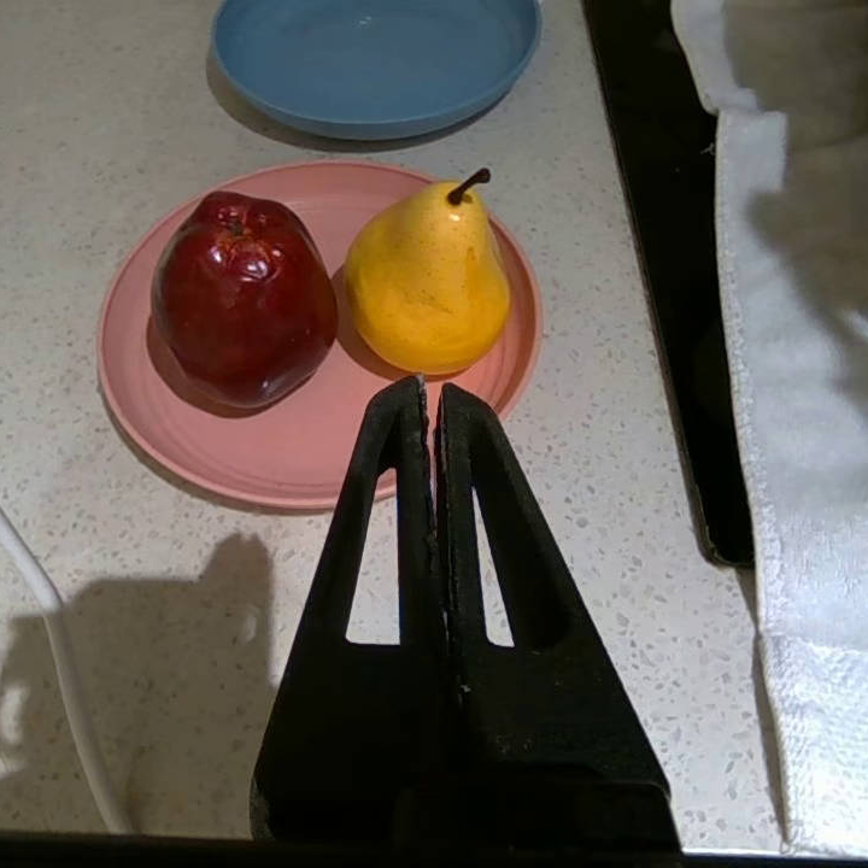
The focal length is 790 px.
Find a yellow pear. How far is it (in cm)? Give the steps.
Pixel: (427, 277)
Opposite edges: (346, 293), (504, 266)
Apparent size = √((504 - 346)² + (293 - 266)²) = 160 px
Real size ≈ 6.4 cm
Depth = focal length · real size / apparent size = 790 · 6.4 / 160 = 31.6 cm
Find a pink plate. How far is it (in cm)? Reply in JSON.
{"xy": [294, 458], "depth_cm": 32.5}
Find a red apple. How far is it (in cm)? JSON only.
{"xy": [241, 295], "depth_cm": 28.0}
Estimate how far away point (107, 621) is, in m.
0.30
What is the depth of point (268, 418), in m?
0.34
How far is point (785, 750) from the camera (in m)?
0.26
